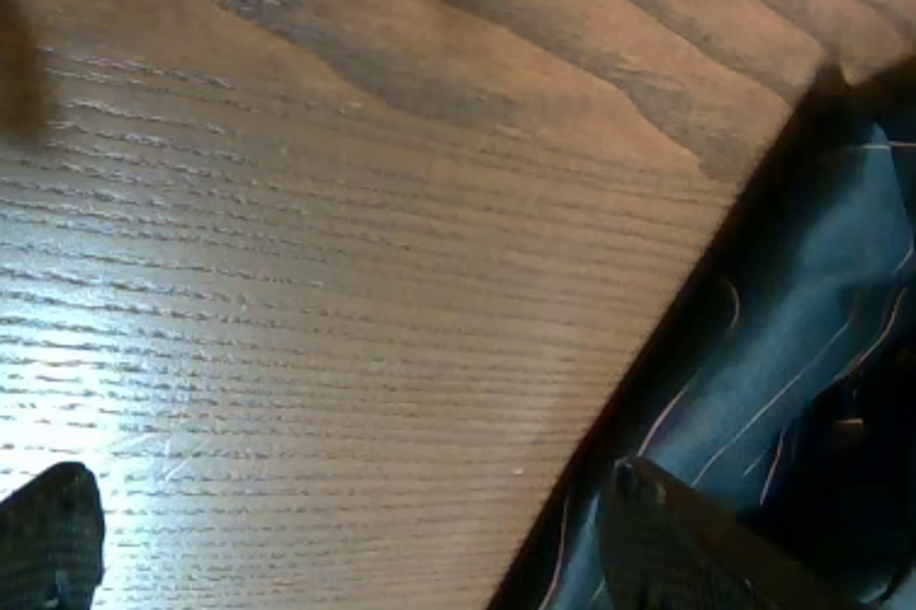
**Question:** Sideways move to line up with the fabric at <873, 392>, please. Give it in millimeters. Answer in a sentence.
**Answer:** Relative to the jaws, the side-to-side position of the fabric at <873, 392> is 141 mm to the right.

**Question:** Suppose you drive the end effector forward by 50 mm. Would you still come up short of the fabric at <873, 392>? Write 1 for yes and 0 for no.
**Answer:** 1

